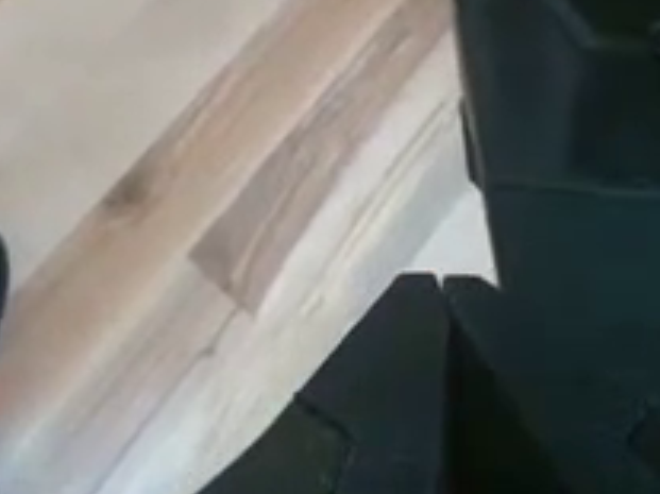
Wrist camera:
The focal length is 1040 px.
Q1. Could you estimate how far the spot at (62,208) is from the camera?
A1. 0.433m

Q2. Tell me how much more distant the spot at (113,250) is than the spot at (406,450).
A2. 0.371m

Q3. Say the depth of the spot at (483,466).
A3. 0.089m

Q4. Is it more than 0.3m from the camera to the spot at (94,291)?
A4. yes

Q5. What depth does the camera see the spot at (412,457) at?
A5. 0.069m

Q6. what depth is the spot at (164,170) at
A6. 0.456m

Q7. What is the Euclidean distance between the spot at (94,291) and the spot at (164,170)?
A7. 0.061m

